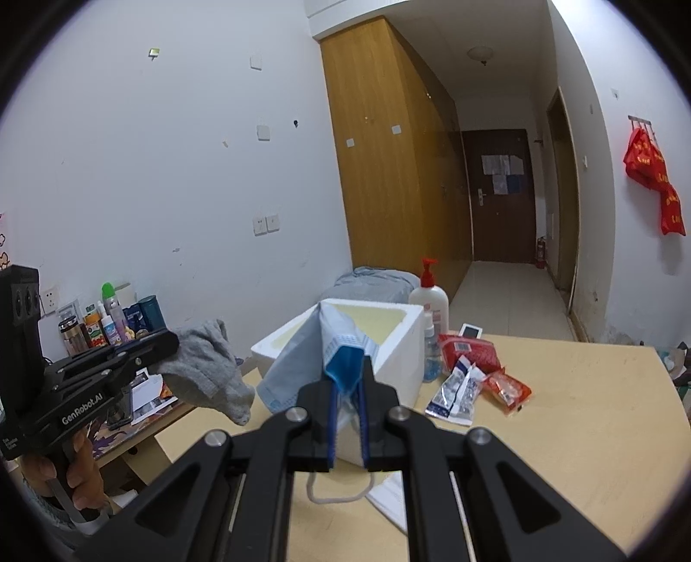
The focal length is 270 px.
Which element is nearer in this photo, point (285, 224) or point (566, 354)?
point (566, 354)

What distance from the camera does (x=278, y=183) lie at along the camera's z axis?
137.0 cm

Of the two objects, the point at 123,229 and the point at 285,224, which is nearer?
the point at 123,229

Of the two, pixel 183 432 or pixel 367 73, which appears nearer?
pixel 183 432

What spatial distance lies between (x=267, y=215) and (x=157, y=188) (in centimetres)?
62.1

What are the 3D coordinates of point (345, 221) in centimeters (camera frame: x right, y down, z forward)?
(-0.8, -54.3, 193.4)

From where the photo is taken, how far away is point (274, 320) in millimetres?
1439

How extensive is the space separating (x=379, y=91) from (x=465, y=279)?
242.1cm

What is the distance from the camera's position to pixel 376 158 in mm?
1632

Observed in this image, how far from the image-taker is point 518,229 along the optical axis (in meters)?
3.26

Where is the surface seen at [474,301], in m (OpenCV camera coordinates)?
(1.307, 0.071, 2.482)

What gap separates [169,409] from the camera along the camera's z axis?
0.43 m

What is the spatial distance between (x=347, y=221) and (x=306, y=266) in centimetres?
54.8

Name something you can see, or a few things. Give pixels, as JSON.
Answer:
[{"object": "table", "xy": [583, 410]}]

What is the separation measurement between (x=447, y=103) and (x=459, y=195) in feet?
4.08

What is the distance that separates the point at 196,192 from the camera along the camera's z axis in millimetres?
979

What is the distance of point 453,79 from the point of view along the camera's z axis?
2.28 metres

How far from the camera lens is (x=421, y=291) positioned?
0.49 m
